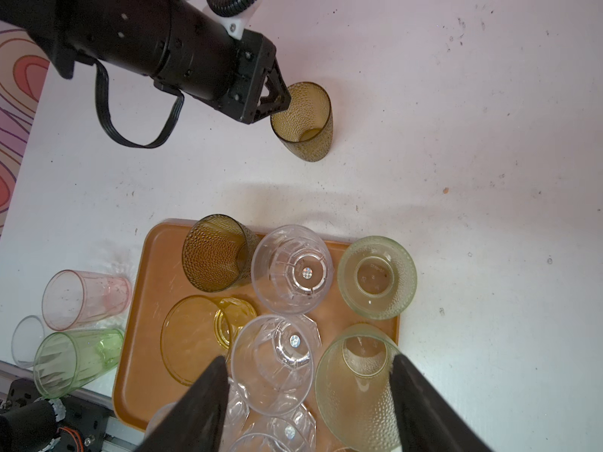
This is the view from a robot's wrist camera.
As viewed from the wrist camera, by how much is the orange tray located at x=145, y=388 above or below the gripper's line? Answer in a sentence.
On the wrist cam picture, the orange tray is away from where the fingers aim, vertically, by 27 cm down.

Is the frosted green tumbler located at x=75, y=355 positioned to the left or right of the gripper in this frame? Answer in a sentence.
The lateral correction needed for the frosted green tumbler located at x=75, y=355 is to the left.

From the jaws, how far left or right is the orange tray? Answer in a sentence.
The lateral offset of the orange tray from the gripper fingertips is 23 cm left.

How much further along its pointing direction must the tool tip go to reach the level of the orange tray? Answer in a sentence.
Ignoring sideways offset, the orange tray is ahead of the fingertips along the tool axis by 17 cm.

